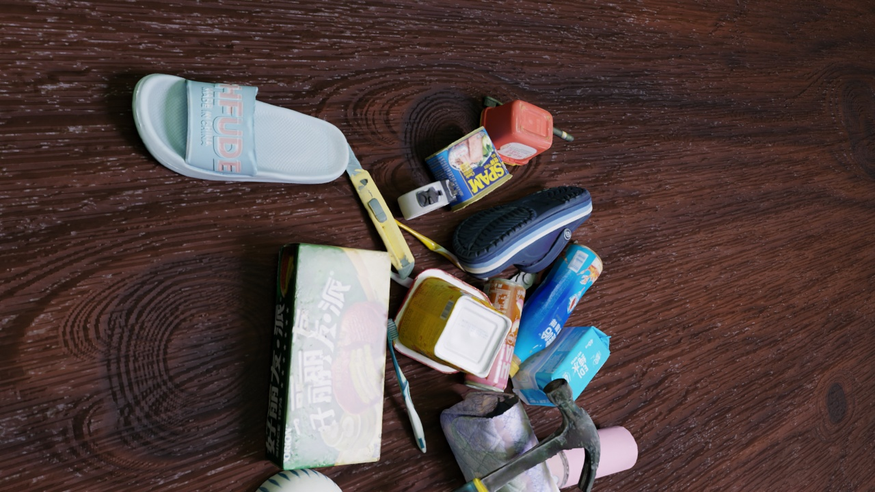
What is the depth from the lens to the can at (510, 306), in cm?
84.1
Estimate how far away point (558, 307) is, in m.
0.87
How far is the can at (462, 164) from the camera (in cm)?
86.9
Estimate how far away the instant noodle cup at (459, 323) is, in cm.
75.6
